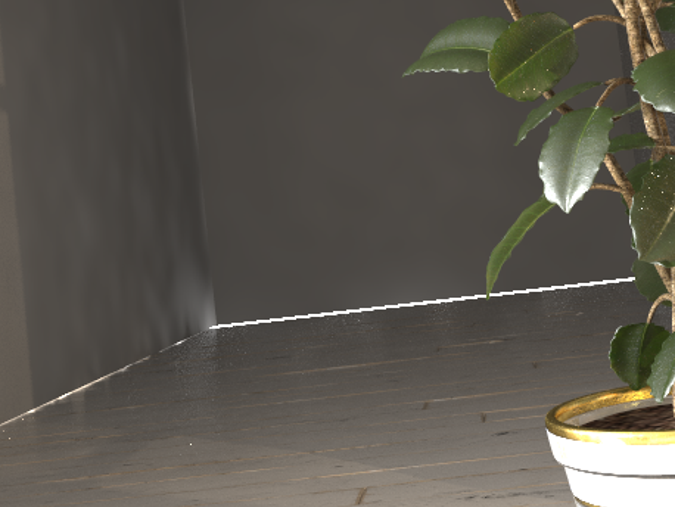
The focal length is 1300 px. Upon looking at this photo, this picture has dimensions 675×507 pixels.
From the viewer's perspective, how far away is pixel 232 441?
3560mm

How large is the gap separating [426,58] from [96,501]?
164 centimetres

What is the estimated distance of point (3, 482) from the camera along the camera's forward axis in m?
3.37

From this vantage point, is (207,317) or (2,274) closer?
(2,274)

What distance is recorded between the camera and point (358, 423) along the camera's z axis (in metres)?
3.58

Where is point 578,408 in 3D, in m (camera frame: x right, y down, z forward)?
(0.29, 0.19, 1.60)

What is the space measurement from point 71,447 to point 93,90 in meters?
2.51

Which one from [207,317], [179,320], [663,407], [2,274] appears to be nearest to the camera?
[663,407]

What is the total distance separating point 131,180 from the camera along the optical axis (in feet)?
21.2

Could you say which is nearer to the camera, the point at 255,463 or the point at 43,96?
the point at 255,463

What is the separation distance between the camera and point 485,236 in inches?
311

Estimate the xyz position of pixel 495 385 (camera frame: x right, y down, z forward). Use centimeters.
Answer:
(48, 39, 397)

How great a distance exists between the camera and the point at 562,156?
54.8 inches

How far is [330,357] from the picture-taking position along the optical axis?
5390 millimetres

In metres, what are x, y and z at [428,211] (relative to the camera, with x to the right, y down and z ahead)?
(0.55, -0.26, 7.93)

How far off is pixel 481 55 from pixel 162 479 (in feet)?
5.87

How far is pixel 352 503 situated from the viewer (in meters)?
2.61

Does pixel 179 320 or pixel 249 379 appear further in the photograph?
pixel 179 320

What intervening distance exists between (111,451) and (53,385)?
1.52 metres

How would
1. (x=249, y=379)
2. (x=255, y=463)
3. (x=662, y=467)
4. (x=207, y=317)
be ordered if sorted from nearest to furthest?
(x=662, y=467)
(x=255, y=463)
(x=249, y=379)
(x=207, y=317)

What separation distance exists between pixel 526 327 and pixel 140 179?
86.0 inches

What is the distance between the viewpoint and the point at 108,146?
6.10 meters

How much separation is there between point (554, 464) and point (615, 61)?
17.8ft
